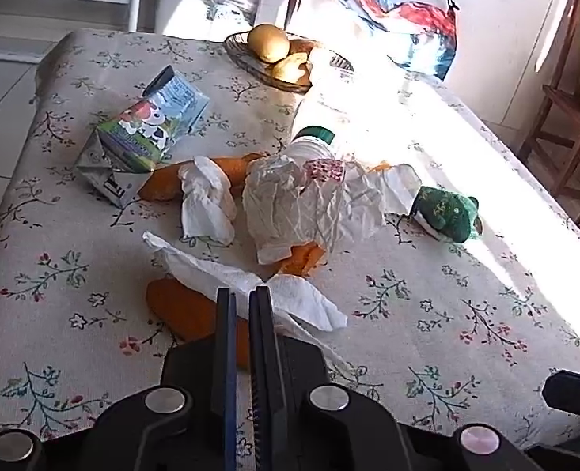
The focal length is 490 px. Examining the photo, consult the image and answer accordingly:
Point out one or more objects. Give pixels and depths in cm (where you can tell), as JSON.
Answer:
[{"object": "crumpled white paper wad", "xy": [304, 204], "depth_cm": 28.0}, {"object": "shallow fruit basket", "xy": [236, 48], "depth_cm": 53.4}, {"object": "orange peel strip", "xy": [165, 180]}, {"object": "small green plush toy", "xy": [450, 212], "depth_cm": 36.2}, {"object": "smaller tissue", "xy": [209, 204], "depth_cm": 29.9}, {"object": "green-and-white milk carton", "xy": [142, 137], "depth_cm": 28.6}]

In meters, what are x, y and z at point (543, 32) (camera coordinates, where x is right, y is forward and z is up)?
(0.863, 1.357, 0.637)

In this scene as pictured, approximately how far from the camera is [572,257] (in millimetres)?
392

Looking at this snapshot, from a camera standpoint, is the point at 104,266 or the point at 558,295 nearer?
the point at 104,266

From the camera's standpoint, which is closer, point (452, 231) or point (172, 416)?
point (172, 416)

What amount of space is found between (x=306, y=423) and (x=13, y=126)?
3.991 ft

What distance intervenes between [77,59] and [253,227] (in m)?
0.291

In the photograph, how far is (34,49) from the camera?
1.319 m

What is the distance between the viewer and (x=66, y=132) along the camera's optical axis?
1.133 ft

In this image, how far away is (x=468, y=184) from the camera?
17.69 inches

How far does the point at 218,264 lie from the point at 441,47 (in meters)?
1.258

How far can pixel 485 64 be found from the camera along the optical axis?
4.679 feet

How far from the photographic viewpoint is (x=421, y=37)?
1.277 m

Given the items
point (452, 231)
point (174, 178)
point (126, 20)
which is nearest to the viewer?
point (174, 178)

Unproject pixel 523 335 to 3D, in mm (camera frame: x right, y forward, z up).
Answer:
(162, 306, -72)

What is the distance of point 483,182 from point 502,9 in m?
1.151

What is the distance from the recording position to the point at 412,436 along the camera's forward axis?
0.278 feet

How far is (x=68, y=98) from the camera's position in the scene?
38.1cm
